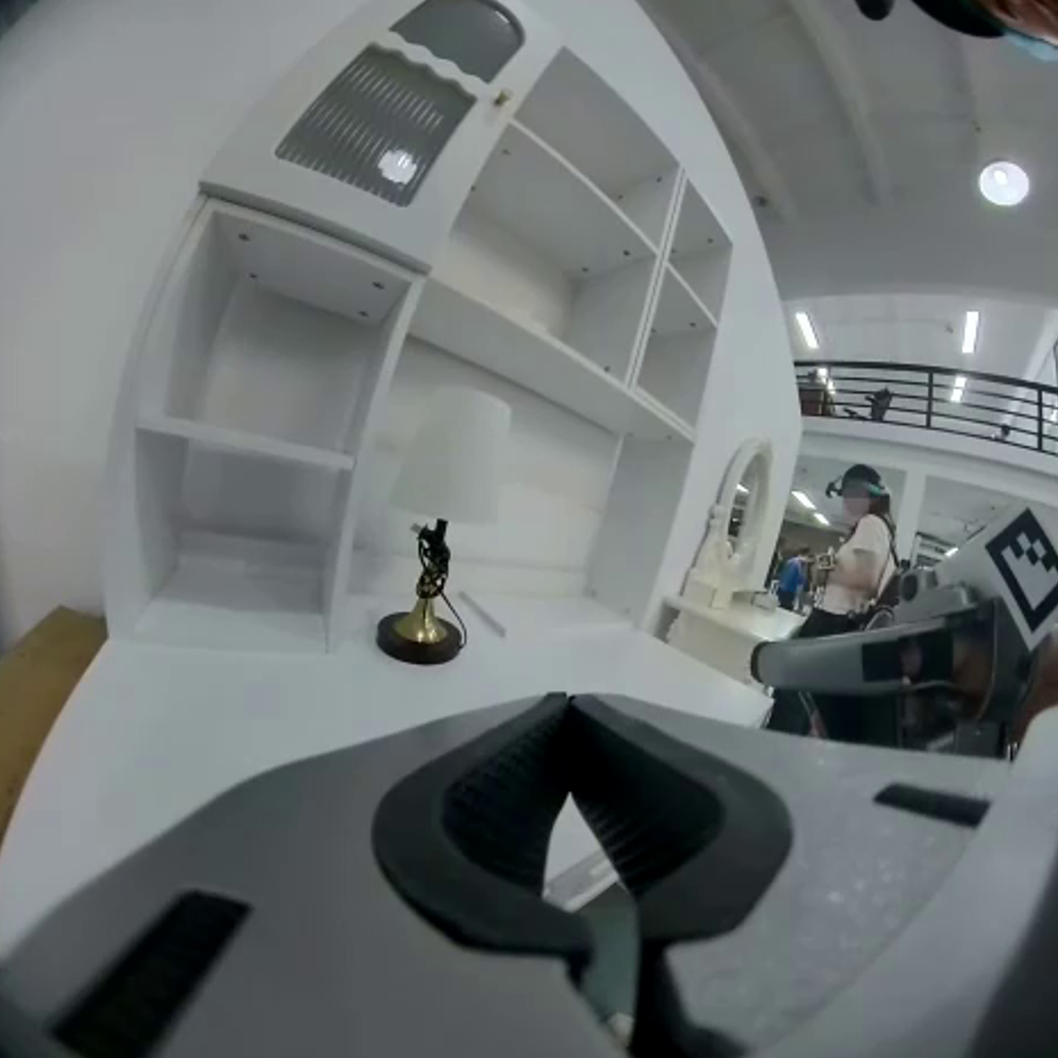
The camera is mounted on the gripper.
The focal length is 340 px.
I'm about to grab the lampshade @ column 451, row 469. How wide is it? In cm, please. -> 12.5
